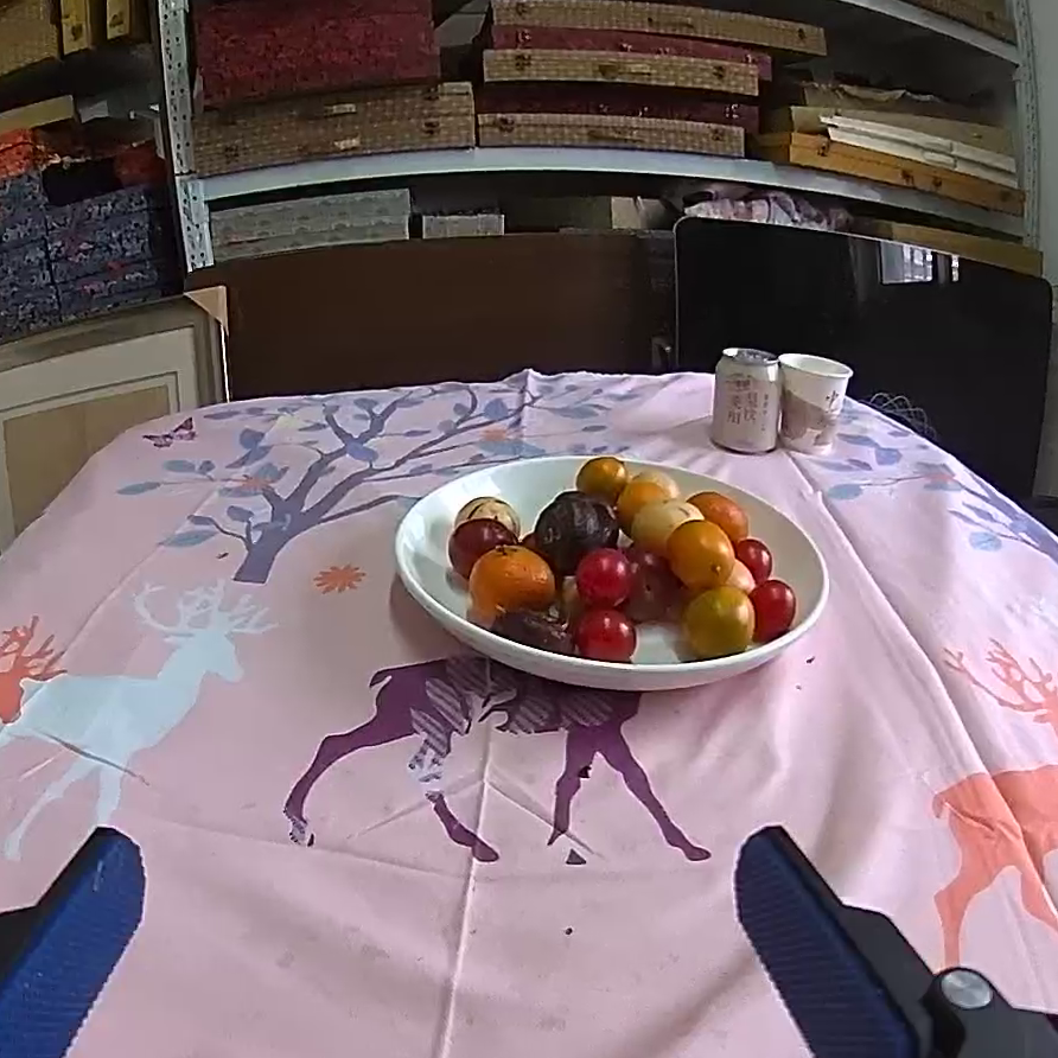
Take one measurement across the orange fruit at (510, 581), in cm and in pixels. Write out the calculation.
True size ≈ 4.4 cm
Endpoints: (470, 593), (551, 569)
Size in the image = √((551 - 470)² + (593 - 569)²) = 84 px
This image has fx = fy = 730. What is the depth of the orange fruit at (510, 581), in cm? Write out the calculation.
Distance = focal length × true size / size in the image = 730 × 4.4 / 84 = 38.2 cm
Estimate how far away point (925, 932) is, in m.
0.22
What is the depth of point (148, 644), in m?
0.41
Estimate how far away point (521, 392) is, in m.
0.76
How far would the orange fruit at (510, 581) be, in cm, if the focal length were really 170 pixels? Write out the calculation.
Distance = focal length × true size / size in the image = 170 × 4.4 / 84 = 8.9 cm
